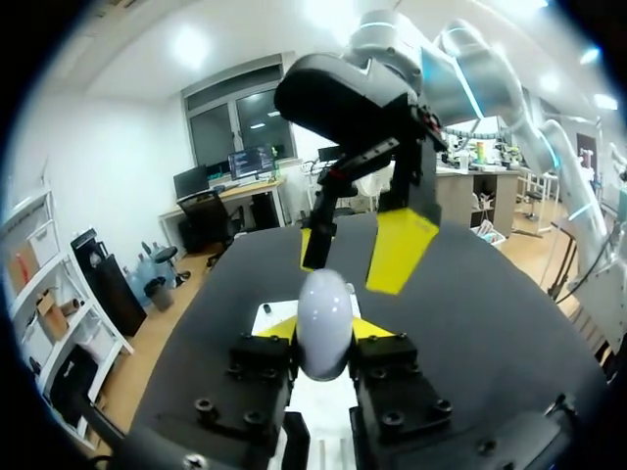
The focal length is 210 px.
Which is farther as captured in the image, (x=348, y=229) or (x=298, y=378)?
(x=348, y=229)

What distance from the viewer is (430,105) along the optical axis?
205 millimetres

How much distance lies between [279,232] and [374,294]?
401 mm

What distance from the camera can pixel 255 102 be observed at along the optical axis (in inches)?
92.31

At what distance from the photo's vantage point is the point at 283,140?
261.4 centimetres

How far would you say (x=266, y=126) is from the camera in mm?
2521

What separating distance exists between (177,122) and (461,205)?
12.452ft

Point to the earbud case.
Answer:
(323, 299)

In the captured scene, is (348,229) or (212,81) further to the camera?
(212,81)

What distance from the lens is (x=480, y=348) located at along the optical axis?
171 millimetres

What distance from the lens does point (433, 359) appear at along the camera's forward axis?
184 mm

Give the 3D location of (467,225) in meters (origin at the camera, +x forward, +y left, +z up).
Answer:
(1.406, -1.205, 0.114)

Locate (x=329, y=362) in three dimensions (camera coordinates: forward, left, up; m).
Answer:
(0.079, -0.003, -0.054)

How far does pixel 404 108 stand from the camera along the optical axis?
3.70 inches

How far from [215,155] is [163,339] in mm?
2594

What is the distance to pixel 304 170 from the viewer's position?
2293 mm

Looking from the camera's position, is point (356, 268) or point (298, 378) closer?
point (298, 378)

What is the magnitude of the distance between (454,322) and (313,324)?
0.817 feet
